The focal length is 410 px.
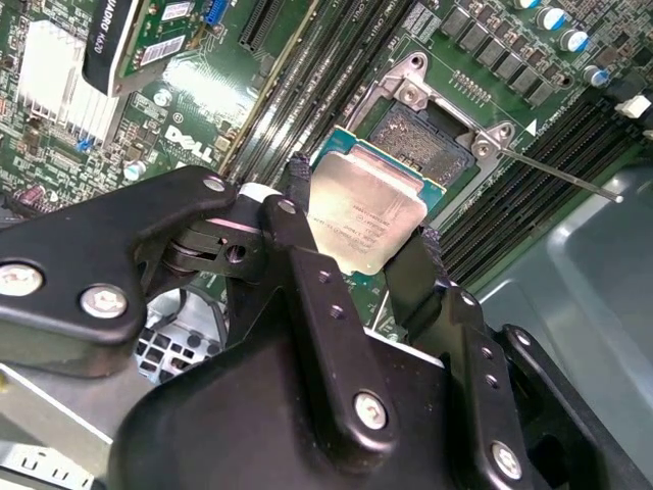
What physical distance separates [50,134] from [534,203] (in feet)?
0.855

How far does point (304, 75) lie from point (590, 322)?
17.2 cm

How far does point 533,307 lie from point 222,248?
0.585 feet

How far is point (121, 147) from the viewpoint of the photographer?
0.708 feet

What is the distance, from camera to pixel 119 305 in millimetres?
61

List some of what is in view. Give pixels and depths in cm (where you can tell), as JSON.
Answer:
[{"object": "cpu", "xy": [369, 195], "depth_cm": 14.1}, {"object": "thin metal lever", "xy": [566, 177]}]

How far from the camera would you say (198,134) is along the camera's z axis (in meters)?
0.210

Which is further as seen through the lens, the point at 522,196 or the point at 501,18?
the point at 522,196

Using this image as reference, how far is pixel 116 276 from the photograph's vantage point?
0.065 metres

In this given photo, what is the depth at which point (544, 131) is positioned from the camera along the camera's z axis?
19.6 centimetres

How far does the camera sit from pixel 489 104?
0.191m

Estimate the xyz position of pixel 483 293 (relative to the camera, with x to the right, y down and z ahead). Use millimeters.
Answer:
(98, 31, 250)

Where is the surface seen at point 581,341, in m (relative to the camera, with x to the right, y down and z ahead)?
(0.115, 0.044, 0.180)

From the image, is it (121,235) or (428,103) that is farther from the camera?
(428,103)

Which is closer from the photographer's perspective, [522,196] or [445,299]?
[445,299]

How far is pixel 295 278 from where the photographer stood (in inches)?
3.24

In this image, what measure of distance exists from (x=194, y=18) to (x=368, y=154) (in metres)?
0.089

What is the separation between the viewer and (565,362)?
18.1cm
